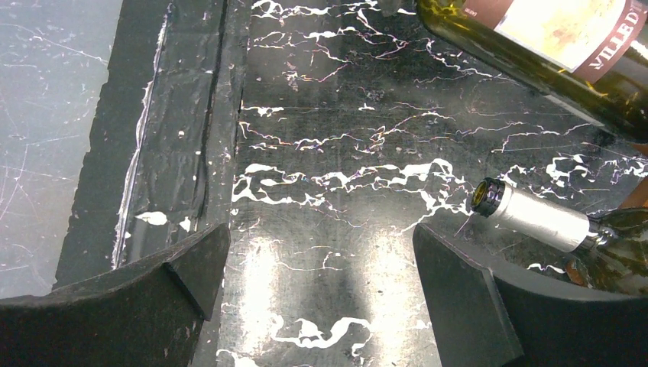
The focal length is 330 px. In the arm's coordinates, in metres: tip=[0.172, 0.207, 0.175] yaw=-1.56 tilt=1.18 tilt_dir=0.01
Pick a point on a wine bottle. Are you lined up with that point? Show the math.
Wine bottle: at (568, 46)
Going straight down, the gripper lands at: (320, 260)
Error right in the picture ≈ 0.159 m
Error up in the picture ≈ 0.121 m
Picture right, in the arm's axes = (cos(yaw), sin(yaw)) = (cos(-1.56), sin(-1.56)) = (0.011, -1.000)
Picture up, in the arm's axes = (-sin(yaw), cos(yaw)) = (1.000, 0.011)
Move = error right × picture right + error up × picture up = 0.159 × (0.011, -1.000) + 0.121 × (1.000, 0.011) = (0.123, -0.158) m
New position = tip + move = (0.172, 0.207) + (0.123, -0.158) = (0.295, 0.049) m
Length of the move = √(0.123² + (-0.158)²) = 0.200 m
Lined up (within 0.02 m)? 0.200 ≥ 0.02, so no
